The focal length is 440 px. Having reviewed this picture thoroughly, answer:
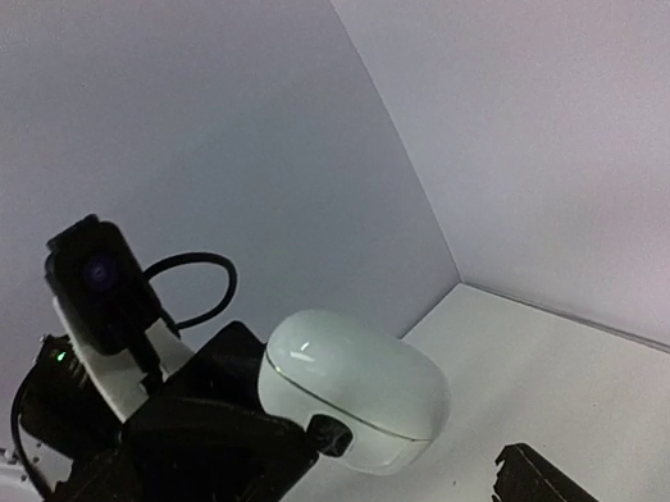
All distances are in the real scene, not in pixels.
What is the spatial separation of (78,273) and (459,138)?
58.0 cm

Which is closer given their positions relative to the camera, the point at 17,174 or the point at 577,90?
the point at 577,90

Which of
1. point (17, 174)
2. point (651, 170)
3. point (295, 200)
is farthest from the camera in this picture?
point (295, 200)

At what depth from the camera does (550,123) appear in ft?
1.579

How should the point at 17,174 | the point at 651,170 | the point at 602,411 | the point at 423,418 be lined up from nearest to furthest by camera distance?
the point at 423,418 → the point at 651,170 → the point at 17,174 → the point at 602,411

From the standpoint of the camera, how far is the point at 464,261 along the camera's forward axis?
0.828m

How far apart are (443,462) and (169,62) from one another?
0.663 m

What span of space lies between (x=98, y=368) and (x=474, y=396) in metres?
0.574

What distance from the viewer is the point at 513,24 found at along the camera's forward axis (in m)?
0.430

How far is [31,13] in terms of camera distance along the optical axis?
415 mm

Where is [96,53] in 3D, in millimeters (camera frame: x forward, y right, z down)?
(475, -307, -259)

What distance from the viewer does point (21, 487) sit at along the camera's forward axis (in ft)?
0.766

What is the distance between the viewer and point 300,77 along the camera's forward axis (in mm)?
629

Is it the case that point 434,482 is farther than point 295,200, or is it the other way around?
point 295,200

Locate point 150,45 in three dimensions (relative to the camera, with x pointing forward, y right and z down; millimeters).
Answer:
(509, -244, -276)

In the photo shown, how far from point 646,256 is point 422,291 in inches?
16.93

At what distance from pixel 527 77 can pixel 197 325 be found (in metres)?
0.552

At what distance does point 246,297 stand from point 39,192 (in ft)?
1.095

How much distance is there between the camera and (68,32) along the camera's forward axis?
448 millimetres

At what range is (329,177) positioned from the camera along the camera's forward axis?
0.684 meters

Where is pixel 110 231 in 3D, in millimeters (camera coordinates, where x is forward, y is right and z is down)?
(168, -94, -9)

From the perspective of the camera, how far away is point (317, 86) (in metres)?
0.646

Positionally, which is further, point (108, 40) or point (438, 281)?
point (438, 281)
